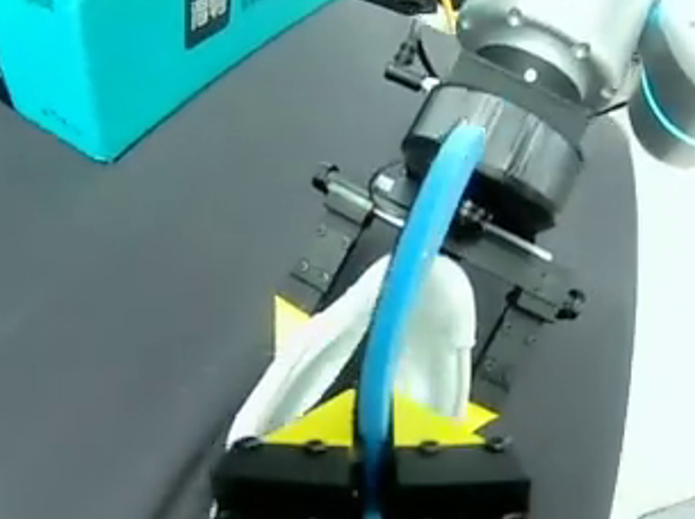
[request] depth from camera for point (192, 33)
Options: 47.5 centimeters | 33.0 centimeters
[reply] 33.0 centimeters
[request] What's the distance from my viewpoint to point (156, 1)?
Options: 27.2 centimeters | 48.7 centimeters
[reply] 27.2 centimeters
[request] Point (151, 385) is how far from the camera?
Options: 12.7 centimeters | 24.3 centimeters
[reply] 24.3 centimeters
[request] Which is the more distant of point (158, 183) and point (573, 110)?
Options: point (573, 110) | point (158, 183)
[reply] point (158, 183)
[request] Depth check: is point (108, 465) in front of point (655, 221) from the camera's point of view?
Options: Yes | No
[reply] Yes
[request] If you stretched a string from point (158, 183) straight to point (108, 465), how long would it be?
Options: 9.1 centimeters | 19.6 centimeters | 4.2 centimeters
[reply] 19.6 centimeters
